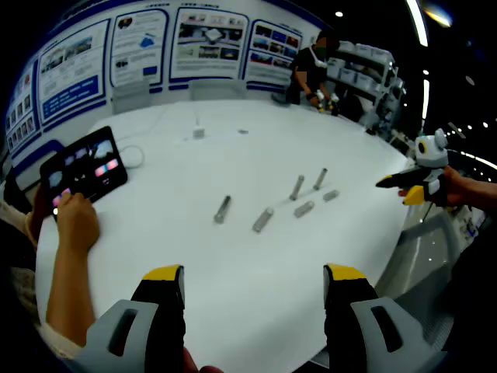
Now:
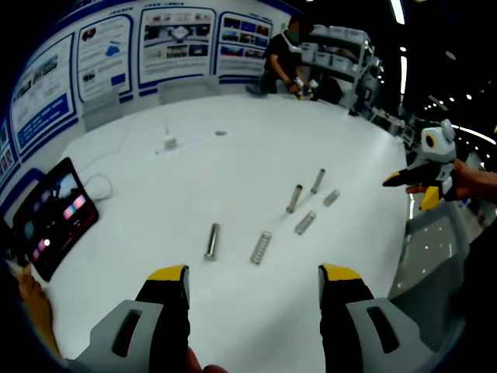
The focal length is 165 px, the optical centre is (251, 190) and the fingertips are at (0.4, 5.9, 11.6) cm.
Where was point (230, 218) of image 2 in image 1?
[240, 195]
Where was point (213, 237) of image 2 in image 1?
[225, 206]
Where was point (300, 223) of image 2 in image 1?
[298, 208]
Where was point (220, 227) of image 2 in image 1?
[231, 199]
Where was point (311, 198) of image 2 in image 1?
[313, 192]
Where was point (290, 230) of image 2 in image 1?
[289, 212]
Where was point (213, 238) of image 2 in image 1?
[225, 207]
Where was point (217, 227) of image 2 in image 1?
[229, 199]
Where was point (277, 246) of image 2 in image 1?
[277, 223]
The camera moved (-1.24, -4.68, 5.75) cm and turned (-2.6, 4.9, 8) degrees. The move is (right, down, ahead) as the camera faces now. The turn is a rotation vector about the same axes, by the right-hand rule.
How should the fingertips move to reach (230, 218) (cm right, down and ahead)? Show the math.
In image 1: (240, 195)
Lens distortion: small
Without the rotation = (240, 195) rotated by (2.6, -4.9, -8) degrees = (226, 190)
Disparity in y = 190 - 218 = -28 px
Pixels from centre = 190 - 190 = 0 px
Depth = (focal length * move down - pixels from centre * move ahead) / disparity = (165 * (-4.68) - 0 * 5.75) / (-28) = (-772.2 - 0) / (-28) = -772.2 / (-28) = 27.6 cm
Right of the camera = (x - centre x) * depth / focal length = (230 - 251) * 27.6 / 165 = -3.5 cm
Down from the camera = (y - centre y) * depth / focal length = (218 - 190) * 27.6 / 165 = 4.7 cm
From the fingertips = (right, down, depth) - fingertips = (-3.5, 4.7, 27.6) - (0.4, 5.9, 11.6) = (-3.9, -1.2, 16.0) cm
Would closing now pinch that exact spot? no
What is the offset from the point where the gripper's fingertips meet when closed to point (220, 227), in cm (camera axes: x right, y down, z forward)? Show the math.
In image 1: (231, 199)
Lens distortion: small
Without the rotation = (231, 199) rotated by (2.6, -4.9, -8) degrees = (218, 195)
Disparity in y = 195 - 227 = -32 px
Pixels from centre = 195 - 190 = 5 px
Depth = (focal length * move down - pixels from centre * move ahead) / disparity = (165 * (-4.68) - 5 * 5.75) / (-32) = (-772.2 - 28.75) / (-32) = -800.95 / (-32) = 25.0 cm
Right of the camera = (x - centre x) * depth / focal length = (220 - 251) * 25.0 / 165 = -4.7 cm
Down from the camera = (y - centre y) * depth / focal length = (227 - 190) * 25.0 / 165 = 5.6 cm
From the fingertips = (right, down, depth) - fingertips = (-4.7, 5.6, 25.0) - (0.4, 5.9, 11.6) = (-5.1, -0.3, 13.4) cm
Would closing now pinch that exact spot? no
